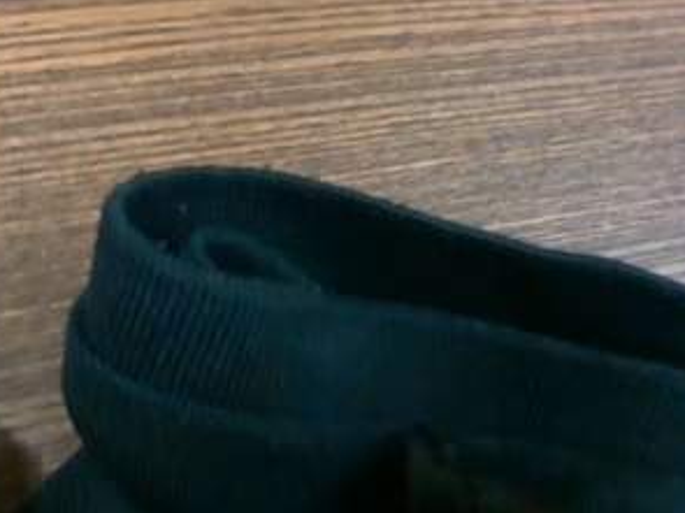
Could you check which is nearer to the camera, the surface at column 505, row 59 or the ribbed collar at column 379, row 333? The ribbed collar at column 379, row 333.
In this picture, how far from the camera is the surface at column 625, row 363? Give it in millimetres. 108 mm.
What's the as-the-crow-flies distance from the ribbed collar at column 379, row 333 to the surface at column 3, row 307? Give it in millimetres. 57 mm.
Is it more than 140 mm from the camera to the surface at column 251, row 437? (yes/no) No.
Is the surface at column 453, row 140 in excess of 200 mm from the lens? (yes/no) No.
